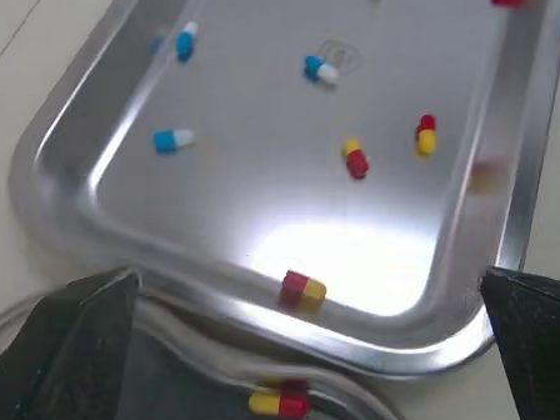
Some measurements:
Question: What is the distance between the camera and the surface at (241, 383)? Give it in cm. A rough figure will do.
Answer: 18cm.

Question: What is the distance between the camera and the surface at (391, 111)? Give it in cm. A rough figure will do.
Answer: 25cm.

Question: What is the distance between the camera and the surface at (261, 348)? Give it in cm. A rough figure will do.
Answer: 18cm.

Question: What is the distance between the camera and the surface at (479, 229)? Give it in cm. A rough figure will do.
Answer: 21cm.

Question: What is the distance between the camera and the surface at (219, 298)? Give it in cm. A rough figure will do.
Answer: 18cm.

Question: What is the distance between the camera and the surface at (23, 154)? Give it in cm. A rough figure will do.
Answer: 21cm.

